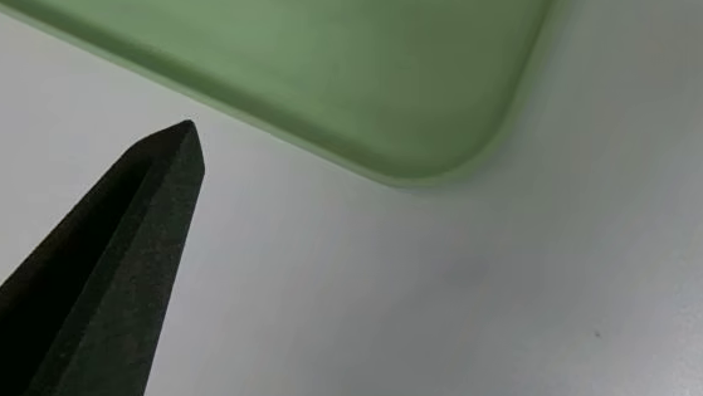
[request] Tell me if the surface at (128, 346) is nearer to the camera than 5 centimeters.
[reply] nope
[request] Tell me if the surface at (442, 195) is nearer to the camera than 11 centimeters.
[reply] nope
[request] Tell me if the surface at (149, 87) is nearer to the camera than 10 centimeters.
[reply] nope
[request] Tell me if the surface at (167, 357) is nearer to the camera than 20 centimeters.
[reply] nope
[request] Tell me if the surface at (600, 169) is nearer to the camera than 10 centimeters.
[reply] nope
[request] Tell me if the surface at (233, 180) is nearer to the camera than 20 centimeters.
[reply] nope
